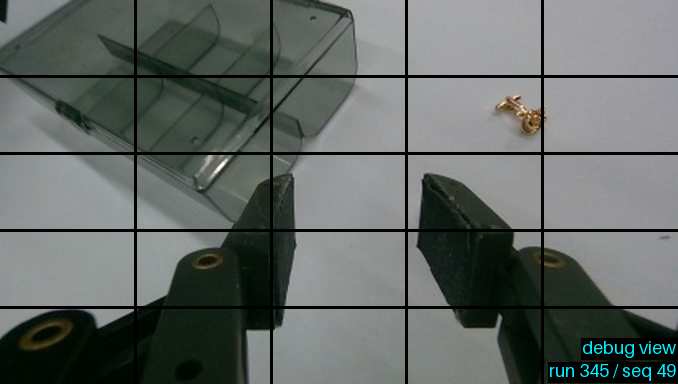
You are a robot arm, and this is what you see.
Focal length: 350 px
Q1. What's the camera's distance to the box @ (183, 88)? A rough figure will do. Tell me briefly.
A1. The box @ (183, 88) sits about 9 in away.

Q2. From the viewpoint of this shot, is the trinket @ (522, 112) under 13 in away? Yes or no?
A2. yes

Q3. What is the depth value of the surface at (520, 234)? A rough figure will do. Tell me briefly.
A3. Estimated at 6 in.

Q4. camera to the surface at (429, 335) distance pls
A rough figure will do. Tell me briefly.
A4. Looks like 6 in.

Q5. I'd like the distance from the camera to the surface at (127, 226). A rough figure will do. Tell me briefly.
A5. Roughly 8 in.

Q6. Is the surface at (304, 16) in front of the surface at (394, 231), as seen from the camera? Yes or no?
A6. no

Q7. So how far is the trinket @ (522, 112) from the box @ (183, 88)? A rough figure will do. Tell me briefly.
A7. Close to 8 in.

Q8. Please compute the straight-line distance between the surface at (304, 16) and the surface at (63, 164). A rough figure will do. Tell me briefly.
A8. roughly 7 in

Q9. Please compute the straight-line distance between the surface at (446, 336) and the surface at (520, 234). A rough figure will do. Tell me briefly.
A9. Roughly 2 in in a straight line.

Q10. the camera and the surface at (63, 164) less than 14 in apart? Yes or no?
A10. yes

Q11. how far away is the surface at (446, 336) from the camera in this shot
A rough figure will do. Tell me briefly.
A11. Depth: 6 in.

